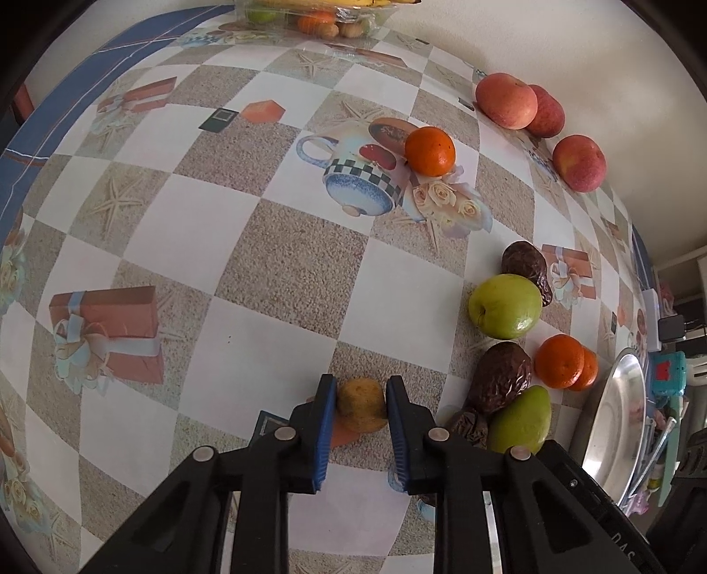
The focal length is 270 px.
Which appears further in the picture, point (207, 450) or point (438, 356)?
point (438, 356)

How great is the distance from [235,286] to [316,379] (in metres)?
0.061

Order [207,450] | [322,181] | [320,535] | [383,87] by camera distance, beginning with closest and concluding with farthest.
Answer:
[207,450], [320,535], [322,181], [383,87]

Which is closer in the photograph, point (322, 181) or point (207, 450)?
point (207, 450)

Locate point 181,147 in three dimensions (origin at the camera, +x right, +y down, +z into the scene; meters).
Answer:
(-0.116, -0.108, 0.127)

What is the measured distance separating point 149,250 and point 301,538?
178mm

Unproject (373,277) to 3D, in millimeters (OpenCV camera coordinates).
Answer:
(8, -18, 146)

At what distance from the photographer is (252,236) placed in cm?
13.2

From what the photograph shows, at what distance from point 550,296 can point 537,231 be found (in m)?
0.067

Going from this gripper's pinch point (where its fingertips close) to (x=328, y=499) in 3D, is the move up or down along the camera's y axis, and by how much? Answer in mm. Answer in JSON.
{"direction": "down", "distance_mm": 64}

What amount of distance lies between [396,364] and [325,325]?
42 millimetres

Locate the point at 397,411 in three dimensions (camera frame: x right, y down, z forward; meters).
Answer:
(0.014, 0.036, 0.092)

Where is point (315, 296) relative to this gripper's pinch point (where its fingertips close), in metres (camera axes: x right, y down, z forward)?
(-0.021, -0.042, 0.005)

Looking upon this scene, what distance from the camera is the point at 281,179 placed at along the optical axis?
14.2 cm

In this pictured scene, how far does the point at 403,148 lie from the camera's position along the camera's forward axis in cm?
17.0

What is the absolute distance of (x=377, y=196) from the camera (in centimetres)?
15.7

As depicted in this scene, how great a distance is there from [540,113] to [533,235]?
0.662ft

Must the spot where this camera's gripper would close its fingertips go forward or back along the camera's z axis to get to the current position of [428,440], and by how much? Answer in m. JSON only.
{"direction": "back", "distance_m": 0.057}

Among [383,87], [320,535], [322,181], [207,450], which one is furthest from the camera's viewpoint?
[383,87]

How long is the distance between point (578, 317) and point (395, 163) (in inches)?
8.55

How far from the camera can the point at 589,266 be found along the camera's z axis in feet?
0.697

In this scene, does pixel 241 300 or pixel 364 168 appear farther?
pixel 364 168

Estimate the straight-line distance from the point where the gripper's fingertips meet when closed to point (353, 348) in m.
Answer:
0.017

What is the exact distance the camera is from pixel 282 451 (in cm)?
6.9

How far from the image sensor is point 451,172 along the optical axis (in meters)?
0.178

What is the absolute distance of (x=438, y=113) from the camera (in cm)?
18.9

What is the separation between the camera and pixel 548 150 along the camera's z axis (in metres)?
0.258
